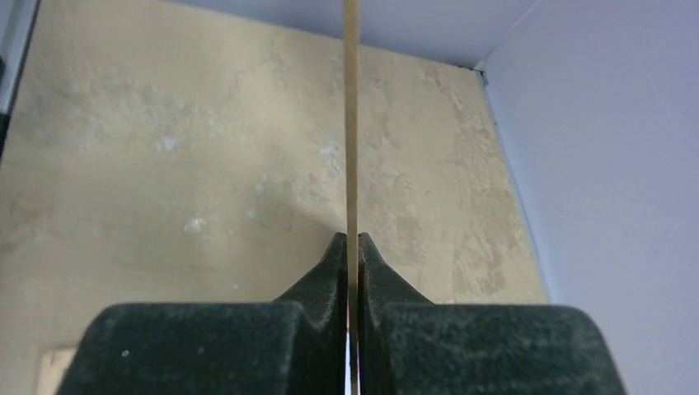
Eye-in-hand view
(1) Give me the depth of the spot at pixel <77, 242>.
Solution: Looks like 35.7 cm.
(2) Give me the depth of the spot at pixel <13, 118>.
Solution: Looks like 37.7 cm.
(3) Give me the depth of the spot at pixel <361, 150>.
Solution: Looks like 54.1 cm.
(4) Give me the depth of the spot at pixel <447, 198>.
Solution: Looks like 57.0 cm.
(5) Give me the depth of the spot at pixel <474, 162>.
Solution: Looks like 62.9 cm.
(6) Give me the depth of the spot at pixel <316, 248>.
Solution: Looks like 45.4 cm.
